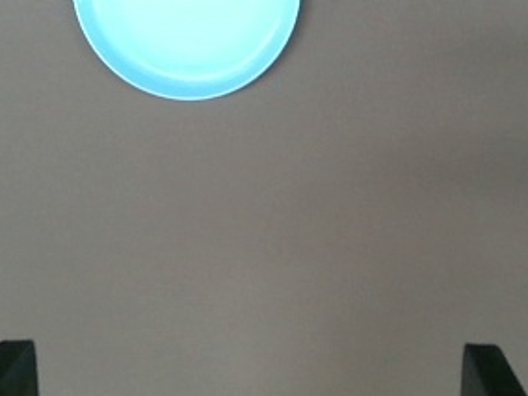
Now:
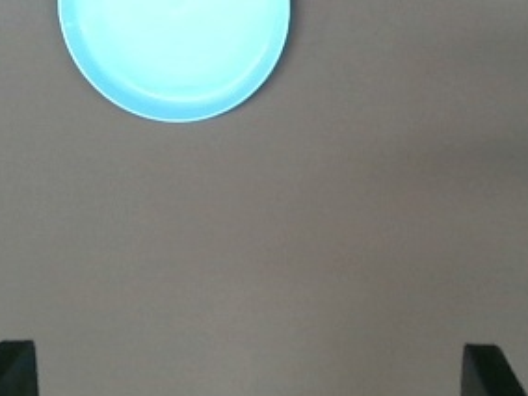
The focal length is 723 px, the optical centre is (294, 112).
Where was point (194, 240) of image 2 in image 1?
[201, 219]
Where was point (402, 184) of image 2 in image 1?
[409, 165]
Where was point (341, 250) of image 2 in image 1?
[347, 230]
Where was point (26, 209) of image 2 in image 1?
[36, 185]
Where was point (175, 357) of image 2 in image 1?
[181, 335]
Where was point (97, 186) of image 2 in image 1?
[106, 164]
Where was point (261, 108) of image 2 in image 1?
[270, 88]
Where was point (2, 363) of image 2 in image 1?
on the gripper
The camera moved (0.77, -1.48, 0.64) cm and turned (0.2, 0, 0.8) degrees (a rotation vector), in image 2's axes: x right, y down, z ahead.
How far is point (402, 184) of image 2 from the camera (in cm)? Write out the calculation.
Match in image 1: (409, 165)
Lens distortion: small
Corrected for the turn = (409, 165) rotated by (-0.2, 0, -0.8) degrees = (410, 166)
Disparity in y = 166 - 184 = -18 px
Pixels from centre = 166 - 112 = 54 px
Depth = (focal length * move down - pixels from centre * move ahead) / disparity = (723 * (-1.48) - 54 * 0.64) / (-18) = (-1070.04 - 34.56) / (-18) = -1104.6 / (-18) = 61.4 cm
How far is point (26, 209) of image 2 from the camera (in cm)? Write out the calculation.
Match in image 1: (36, 185)
Lens distortion: small
Corrected for the turn = (36, 185) rotated by (-0.2, 0, -0.8) degrees = (37, 191)
Disparity in y = 191 - 209 = -18 px
Pixels from centre = 191 - 112 = 79 px
Depth = (focal length * move down - pixels from centre * move ahead) / disparity = (723 * (-1.48) - 79 * 0.64) / (-18) = (-1070.04 - 50.56) / (-18) = -1120.6 / (-18) = 62.3 cm
